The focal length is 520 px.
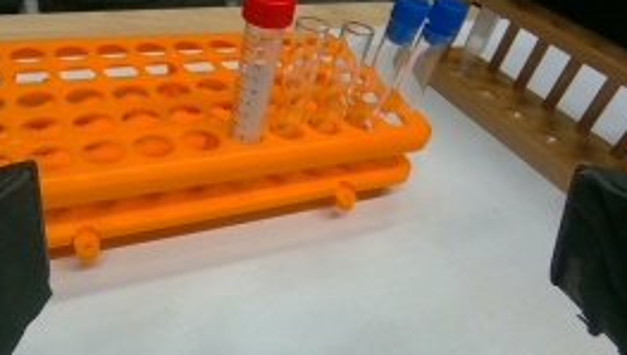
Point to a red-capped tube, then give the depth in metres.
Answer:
(261, 55), 0.211 metres

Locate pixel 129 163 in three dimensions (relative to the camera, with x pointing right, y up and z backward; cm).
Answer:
(-7.8, 0.6, -21.3)

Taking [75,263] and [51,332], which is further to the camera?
[75,263]

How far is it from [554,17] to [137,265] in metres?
0.320

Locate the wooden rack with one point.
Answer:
[580, 91]

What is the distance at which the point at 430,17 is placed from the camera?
0.820 ft

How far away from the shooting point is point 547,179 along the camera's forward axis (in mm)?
373

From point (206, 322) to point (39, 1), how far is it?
185.5cm

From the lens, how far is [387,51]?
10.00 inches

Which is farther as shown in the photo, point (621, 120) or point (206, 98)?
point (621, 120)

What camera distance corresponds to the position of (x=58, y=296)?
0.689ft

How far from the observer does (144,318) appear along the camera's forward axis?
213mm

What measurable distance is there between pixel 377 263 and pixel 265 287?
0.063 meters

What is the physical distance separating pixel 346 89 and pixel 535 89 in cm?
28.6

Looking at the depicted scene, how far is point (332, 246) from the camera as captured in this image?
27.4 cm

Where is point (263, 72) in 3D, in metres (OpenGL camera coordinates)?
(-0.022, 0.044, -0.217)

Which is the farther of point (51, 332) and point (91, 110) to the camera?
point (91, 110)

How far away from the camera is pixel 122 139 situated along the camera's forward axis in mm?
223

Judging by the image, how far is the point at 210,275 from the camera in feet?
0.787
